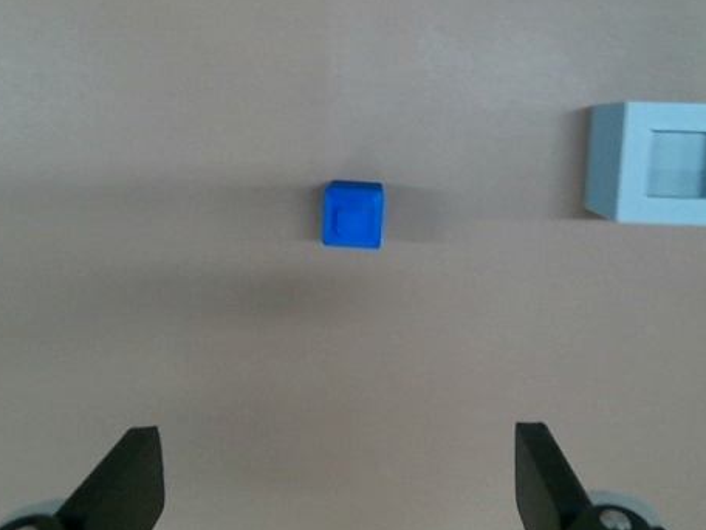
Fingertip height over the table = 37.4 centimetres
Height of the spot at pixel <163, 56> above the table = 0.0 centimetres
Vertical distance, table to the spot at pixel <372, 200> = 7.0 centimetres
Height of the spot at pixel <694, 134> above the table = 6.4 centimetres
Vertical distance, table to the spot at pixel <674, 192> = 6.3 centimetres
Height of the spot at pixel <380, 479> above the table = 0.0 centimetres
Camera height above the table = 51.9 centimetres
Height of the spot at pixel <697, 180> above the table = 6.3 centimetres
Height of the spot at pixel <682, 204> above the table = 7.3 centimetres
